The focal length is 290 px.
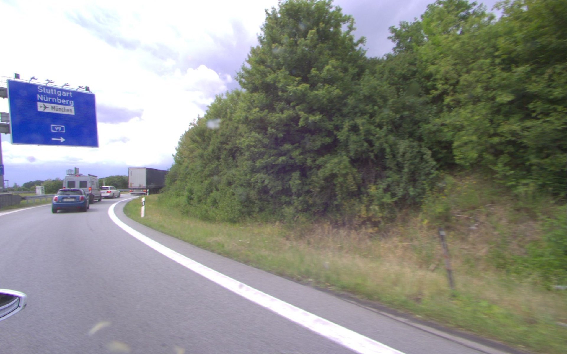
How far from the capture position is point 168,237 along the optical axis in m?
8.42

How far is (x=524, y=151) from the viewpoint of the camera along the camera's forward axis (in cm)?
757

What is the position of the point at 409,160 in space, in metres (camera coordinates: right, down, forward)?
(3.92, -0.65, 9.08)

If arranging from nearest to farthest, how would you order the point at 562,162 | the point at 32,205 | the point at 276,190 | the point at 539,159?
the point at 562,162 → the point at 539,159 → the point at 276,190 → the point at 32,205

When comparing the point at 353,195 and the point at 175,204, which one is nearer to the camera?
the point at 353,195

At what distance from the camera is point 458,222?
7496 millimetres

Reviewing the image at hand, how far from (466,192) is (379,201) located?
226cm

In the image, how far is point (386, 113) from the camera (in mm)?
9173

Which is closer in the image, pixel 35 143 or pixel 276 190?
pixel 276 190

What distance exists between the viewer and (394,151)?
911 cm

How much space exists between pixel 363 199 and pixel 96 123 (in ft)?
108

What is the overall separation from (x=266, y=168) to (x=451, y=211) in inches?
281

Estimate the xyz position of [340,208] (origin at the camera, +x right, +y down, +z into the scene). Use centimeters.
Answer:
(191, 86, 980)

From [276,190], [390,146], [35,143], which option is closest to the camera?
[390,146]

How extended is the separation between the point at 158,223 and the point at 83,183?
68.7 feet

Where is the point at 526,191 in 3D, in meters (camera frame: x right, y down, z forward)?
(5.50, 0.21, 6.57)

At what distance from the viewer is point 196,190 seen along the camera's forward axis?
1795cm

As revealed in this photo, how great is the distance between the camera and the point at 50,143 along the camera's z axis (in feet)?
92.8

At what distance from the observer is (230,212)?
12.6 meters

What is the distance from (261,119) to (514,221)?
8066 mm

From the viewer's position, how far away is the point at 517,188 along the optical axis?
7003 millimetres

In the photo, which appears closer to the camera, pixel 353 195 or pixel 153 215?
pixel 353 195

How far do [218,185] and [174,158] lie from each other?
79.9ft
